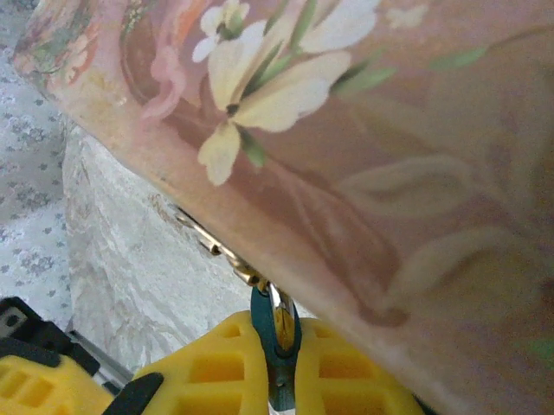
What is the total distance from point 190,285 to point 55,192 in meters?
0.462

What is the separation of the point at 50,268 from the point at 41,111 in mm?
287

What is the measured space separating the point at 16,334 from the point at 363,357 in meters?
0.200

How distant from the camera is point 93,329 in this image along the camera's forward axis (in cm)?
50.9

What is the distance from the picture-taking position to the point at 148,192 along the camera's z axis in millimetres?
358

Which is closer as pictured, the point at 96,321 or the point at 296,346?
the point at 296,346

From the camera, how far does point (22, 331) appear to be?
0.185 m

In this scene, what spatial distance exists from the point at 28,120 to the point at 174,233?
1.525ft

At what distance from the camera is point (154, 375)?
6.2cm

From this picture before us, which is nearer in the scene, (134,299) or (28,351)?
(28,351)

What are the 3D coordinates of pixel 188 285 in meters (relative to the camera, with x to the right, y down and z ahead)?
(-0.084, 0.073, 0.316)

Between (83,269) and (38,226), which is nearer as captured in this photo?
(83,269)

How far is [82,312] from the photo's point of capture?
536 mm

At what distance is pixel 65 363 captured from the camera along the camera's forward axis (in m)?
0.144

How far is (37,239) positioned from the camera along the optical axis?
0.599 meters

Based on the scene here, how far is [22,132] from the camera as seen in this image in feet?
1.913

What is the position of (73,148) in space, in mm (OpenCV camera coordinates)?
(-318, -93, 520)

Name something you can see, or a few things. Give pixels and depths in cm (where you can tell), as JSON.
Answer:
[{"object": "blue padlock", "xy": [275, 350], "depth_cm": 7.7}, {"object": "gold clasp", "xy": [221, 251]}, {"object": "pink box", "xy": [363, 156]}]
